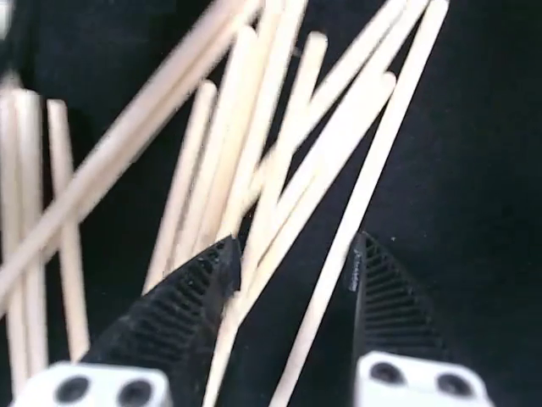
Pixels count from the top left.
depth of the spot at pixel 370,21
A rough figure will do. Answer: 12cm
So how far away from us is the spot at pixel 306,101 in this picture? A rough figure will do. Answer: 12cm
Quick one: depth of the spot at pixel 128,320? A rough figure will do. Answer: 9cm
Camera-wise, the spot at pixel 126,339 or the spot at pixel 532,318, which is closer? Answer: the spot at pixel 126,339
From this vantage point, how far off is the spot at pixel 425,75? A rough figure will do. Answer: 12cm
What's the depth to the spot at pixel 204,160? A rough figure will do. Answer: 12cm
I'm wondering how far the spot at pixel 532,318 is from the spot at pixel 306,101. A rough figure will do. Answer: 11cm
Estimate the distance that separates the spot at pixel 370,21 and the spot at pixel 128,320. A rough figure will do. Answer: 11cm
